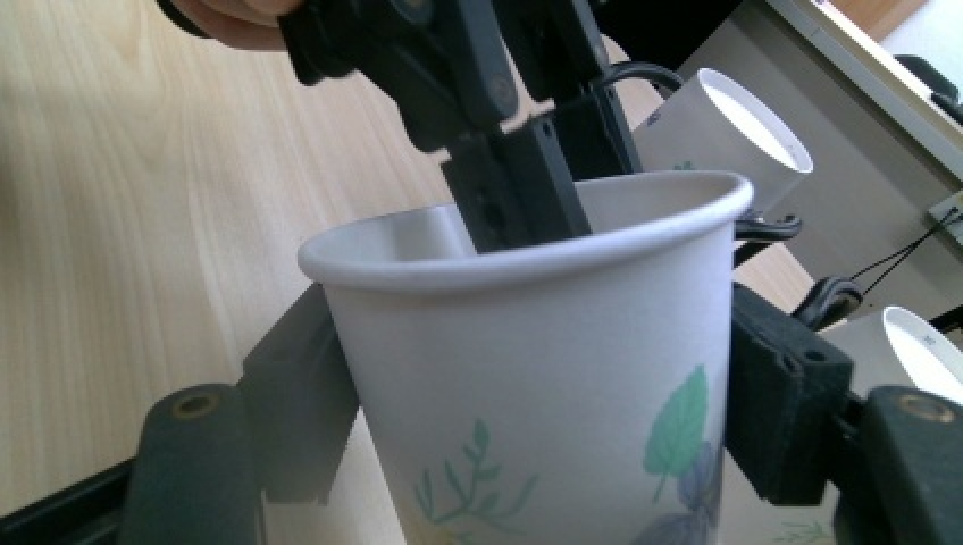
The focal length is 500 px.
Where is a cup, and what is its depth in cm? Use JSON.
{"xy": [537, 355], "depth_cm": 5.5}
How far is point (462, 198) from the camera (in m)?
0.100
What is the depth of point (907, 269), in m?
1.210
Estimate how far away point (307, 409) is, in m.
0.068
